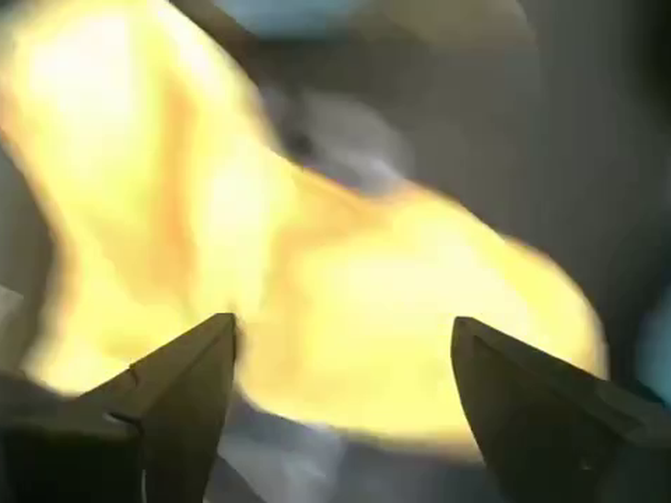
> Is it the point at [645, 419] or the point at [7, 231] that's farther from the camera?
the point at [7, 231]
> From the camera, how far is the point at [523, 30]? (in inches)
8.6 inches
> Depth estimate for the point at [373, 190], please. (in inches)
8.7 inches
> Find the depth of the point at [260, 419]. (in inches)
8.8 inches
